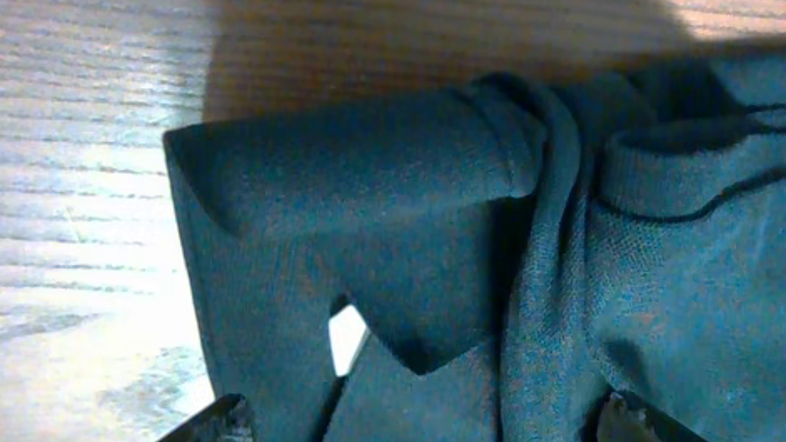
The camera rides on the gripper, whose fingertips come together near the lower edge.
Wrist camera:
Question: what depth is the garment at (665,231) at
Round it.
Answer: 5 in

Question: Would the tool's pointing direction hit within 1 in of the garment at (665,231)? True or false?
Answer: False

